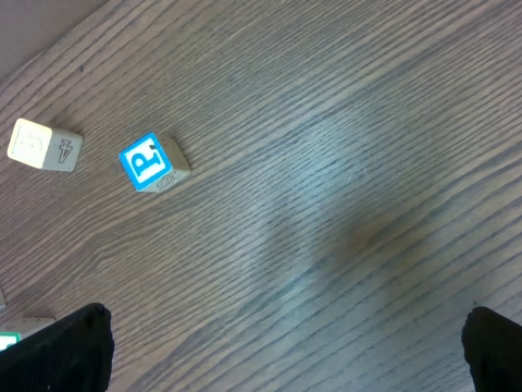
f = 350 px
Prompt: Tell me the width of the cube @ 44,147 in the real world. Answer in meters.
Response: about 0.030 m

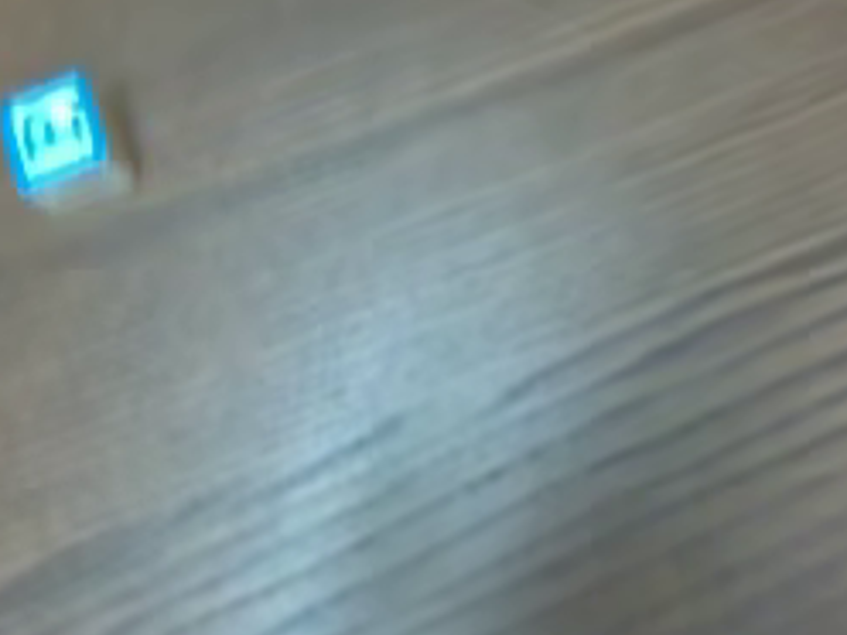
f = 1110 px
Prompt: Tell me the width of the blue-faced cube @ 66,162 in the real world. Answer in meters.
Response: about 0.031 m

